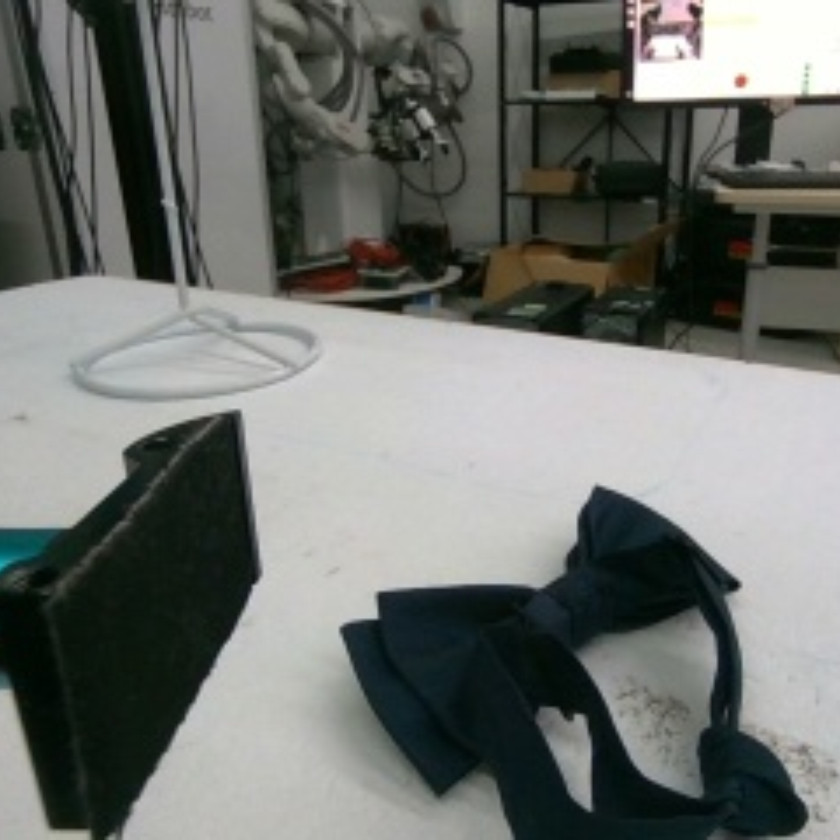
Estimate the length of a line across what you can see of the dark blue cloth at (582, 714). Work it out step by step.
Actual span ≈ 7.5 cm
Endpoints: (433, 789), (734, 640)
Apparent span = √((734 - 433)² + (789 - 640)²) = 336 px
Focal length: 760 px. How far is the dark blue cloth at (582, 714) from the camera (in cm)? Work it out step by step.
Depth = focal length × actual span / apparent span = 760 × 7.5 / 336 = 17.0 cm
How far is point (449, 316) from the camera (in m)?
3.104
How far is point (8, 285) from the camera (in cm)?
232.8
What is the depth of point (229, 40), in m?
2.416
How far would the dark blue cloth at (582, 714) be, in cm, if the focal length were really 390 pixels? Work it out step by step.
Depth = focal length × actual span / apparent span = 390 × 7.5 / 336 = 8.7 cm
